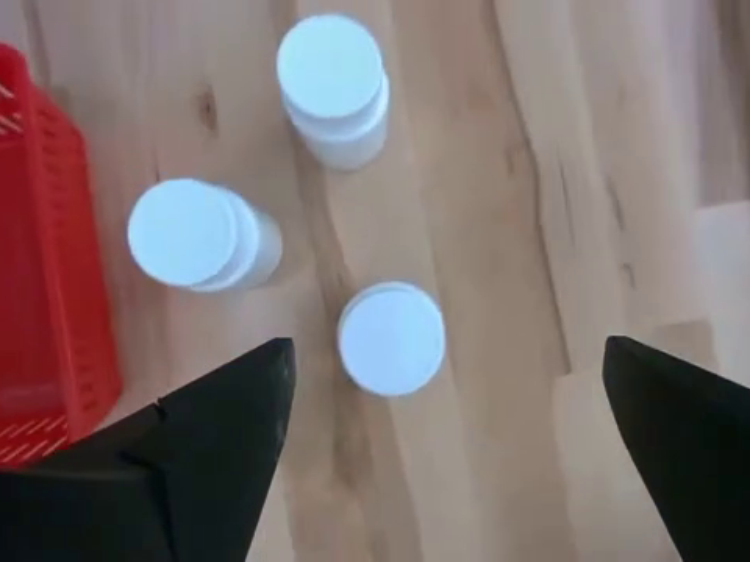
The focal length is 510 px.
(1) whats closer to the camera the white bottle cap at (391, 328) or the red basket
Solution: The white bottle cap.
(2) Is the width of the white bottle cap at (391, 328) above 0.02 meters?
Solution: Yep.
(3) Distance from the white bottle cap at (391, 328) to the red basket at (19, 384) in meters?
Solution: Estimated: 0.186 meters.
